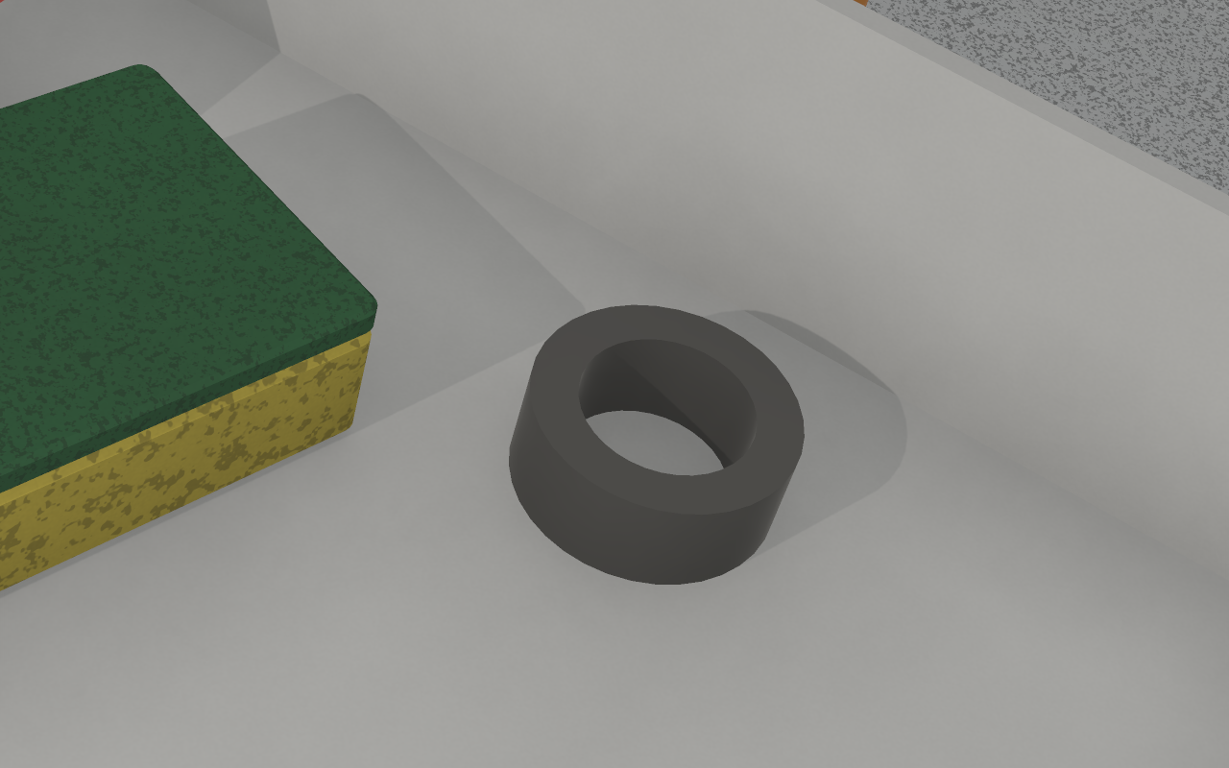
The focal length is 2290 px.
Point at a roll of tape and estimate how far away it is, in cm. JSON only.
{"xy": [630, 498], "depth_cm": 38.1}
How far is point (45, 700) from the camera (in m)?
0.35
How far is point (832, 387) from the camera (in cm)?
43.9
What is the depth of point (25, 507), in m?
0.35
